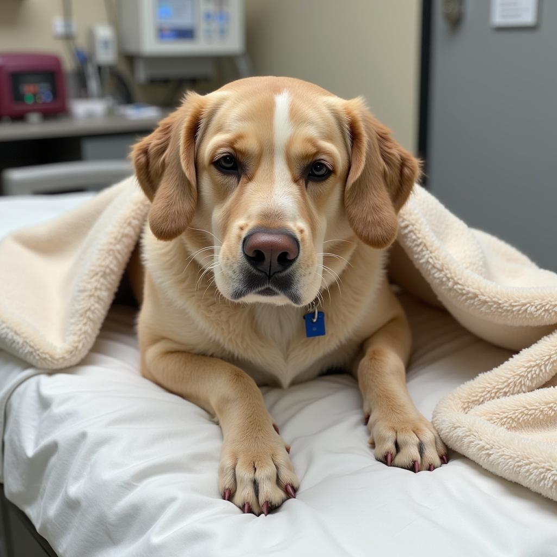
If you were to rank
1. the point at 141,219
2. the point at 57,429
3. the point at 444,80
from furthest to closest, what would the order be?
the point at 444,80 → the point at 141,219 → the point at 57,429

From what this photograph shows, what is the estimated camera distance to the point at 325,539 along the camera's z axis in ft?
2.47

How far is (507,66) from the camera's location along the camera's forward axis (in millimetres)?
2823

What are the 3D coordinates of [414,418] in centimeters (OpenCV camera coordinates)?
(22, 22, 101)

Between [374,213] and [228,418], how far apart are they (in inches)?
17.3

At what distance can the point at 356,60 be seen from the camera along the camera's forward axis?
138 inches

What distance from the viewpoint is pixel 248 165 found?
1.08 metres

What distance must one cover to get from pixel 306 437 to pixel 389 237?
1.25 feet

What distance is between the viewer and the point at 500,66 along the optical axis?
2850 millimetres

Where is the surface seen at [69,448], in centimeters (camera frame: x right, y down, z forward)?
(-33, 27, 100)

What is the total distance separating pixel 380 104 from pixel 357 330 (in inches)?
95.5

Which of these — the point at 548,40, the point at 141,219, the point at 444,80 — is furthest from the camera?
the point at 444,80

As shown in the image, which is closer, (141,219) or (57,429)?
(57,429)

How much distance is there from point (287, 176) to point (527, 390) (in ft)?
1.75

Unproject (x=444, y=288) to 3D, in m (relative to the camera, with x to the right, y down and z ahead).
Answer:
(0.32, 0.02, 1.21)

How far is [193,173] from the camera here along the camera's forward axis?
1146 millimetres

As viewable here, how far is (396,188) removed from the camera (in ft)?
3.96

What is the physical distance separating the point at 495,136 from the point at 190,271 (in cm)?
217

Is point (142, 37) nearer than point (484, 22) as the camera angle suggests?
No

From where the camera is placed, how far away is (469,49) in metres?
2.97

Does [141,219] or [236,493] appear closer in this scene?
[236,493]

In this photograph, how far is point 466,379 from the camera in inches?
46.5

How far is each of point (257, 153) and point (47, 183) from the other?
82.3 inches
